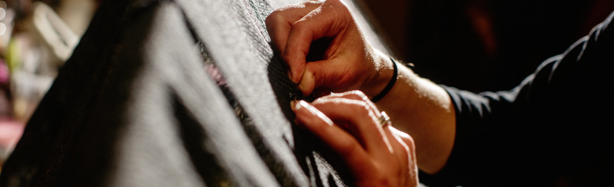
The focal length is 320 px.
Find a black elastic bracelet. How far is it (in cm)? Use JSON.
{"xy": [387, 86], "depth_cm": 36.5}
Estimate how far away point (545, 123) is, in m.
0.379
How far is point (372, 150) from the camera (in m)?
0.204
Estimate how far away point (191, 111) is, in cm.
14.9
